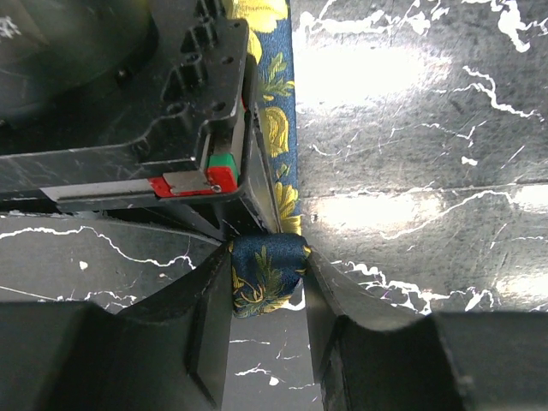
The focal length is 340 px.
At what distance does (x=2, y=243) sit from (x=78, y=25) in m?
0.148

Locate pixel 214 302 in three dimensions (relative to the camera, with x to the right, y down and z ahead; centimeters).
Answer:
(-1.7, 2.6, 9.1)

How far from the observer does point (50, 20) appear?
6.2cm

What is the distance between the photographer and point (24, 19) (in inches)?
2.35

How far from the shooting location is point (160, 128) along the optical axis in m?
0.069

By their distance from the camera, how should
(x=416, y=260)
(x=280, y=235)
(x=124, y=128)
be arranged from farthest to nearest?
(x=416, y=260) → (x=280, y=235) → (x=124, y=128)

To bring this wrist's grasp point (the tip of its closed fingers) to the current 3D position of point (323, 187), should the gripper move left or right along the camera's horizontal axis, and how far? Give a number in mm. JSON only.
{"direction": "right", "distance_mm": 26}

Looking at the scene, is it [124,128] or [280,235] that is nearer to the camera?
[124,128]

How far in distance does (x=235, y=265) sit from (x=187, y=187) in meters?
0.062

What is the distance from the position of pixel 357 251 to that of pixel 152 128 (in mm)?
135

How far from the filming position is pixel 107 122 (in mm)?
70

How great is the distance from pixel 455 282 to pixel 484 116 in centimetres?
9.0

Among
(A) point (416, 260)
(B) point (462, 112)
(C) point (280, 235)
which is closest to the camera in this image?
(C) point (280, 235)

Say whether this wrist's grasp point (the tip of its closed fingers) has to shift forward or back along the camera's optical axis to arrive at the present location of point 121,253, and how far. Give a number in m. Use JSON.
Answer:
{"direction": "forward", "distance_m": 0.020}

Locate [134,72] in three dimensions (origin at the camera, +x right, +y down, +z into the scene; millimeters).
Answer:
(-34, -33, 80)

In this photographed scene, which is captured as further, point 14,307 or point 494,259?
point 494,259

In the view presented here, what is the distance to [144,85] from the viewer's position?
0.252 feet

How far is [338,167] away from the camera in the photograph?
0.534 ft

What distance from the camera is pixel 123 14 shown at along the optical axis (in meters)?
0.073

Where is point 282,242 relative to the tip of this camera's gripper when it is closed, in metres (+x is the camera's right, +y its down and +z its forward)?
(0.005, -0.006, -0.018)

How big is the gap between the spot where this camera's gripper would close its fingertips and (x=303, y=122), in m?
0.062

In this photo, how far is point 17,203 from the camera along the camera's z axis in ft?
0.306

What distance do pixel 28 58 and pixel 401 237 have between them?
0.545 feet

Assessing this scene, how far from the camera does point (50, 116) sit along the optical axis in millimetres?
72

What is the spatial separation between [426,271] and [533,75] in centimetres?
10.8

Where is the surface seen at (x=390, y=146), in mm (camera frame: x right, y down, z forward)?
(55, -30, 161)

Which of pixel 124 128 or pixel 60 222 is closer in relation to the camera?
pixel 124 128
